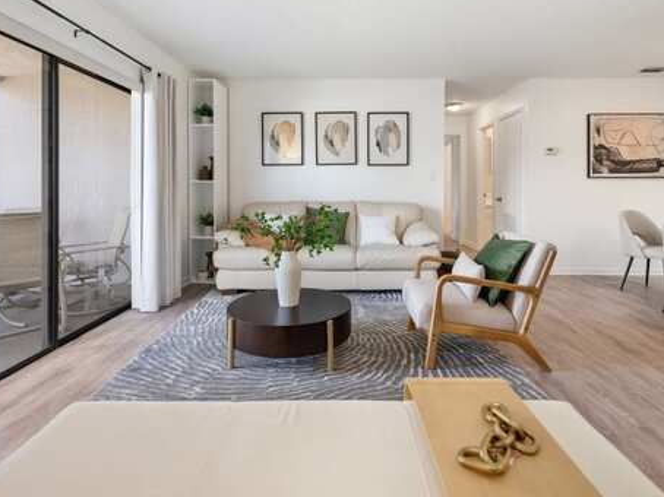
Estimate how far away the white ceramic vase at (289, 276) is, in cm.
255.3
